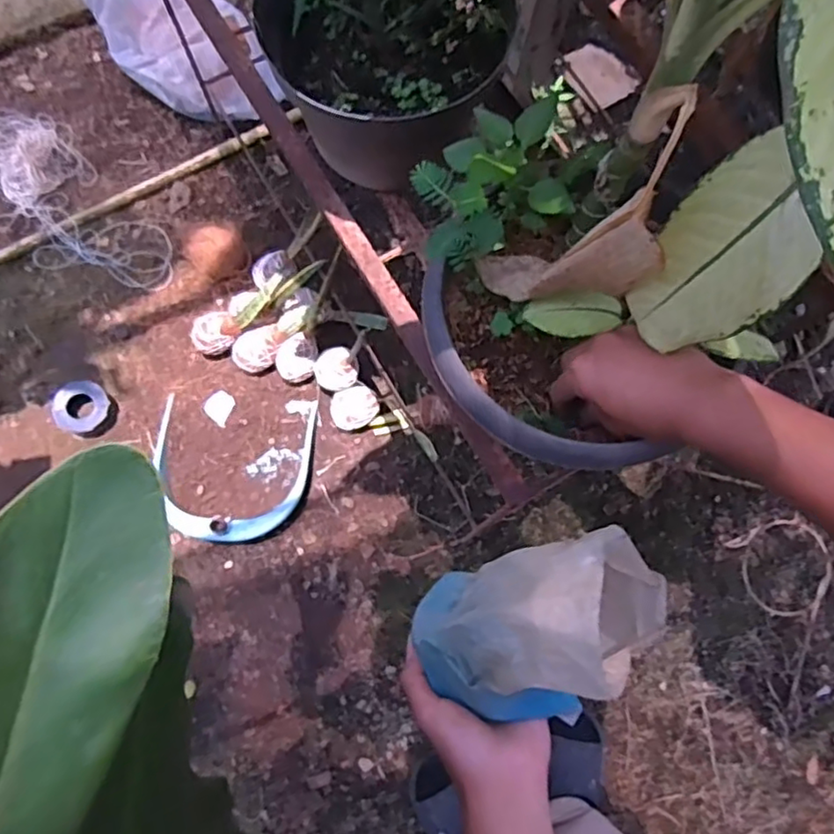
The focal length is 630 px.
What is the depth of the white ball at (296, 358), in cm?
107.6
